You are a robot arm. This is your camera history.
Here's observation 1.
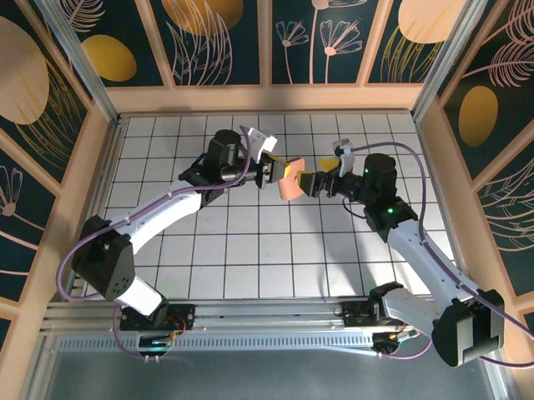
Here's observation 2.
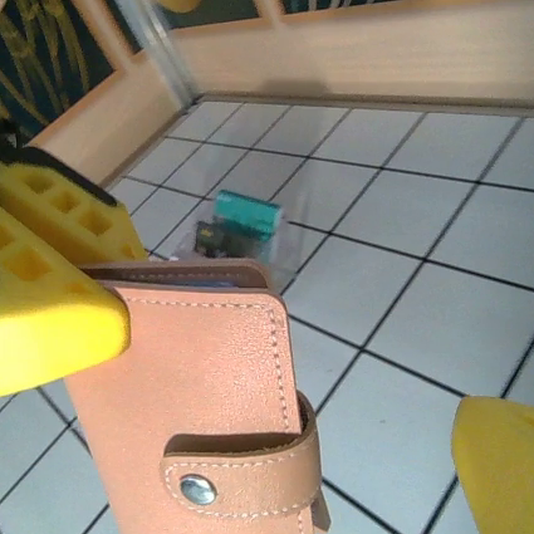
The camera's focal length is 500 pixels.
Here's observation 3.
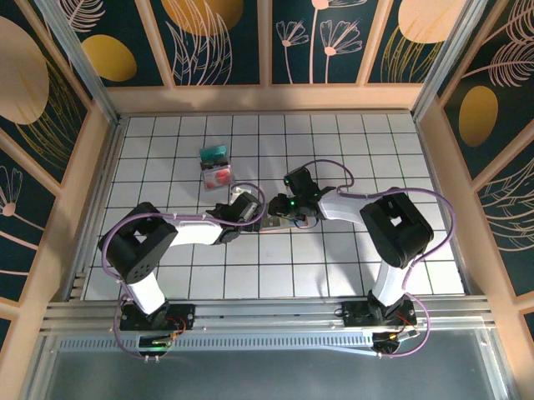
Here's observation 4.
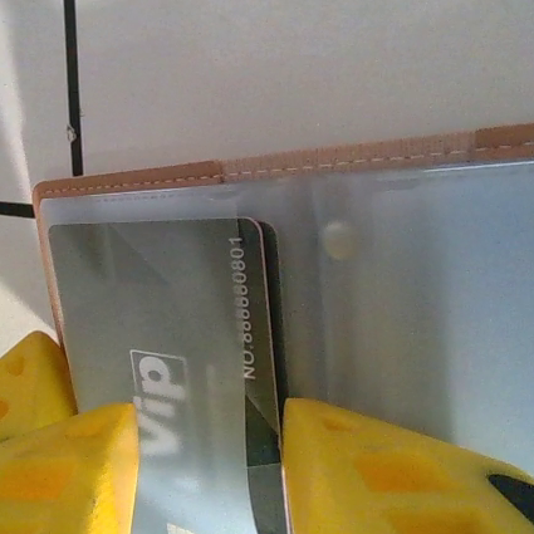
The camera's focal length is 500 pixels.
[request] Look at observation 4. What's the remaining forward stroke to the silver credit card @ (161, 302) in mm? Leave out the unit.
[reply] 17
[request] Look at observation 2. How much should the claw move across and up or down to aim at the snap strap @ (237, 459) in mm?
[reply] right: 7 / down: 29
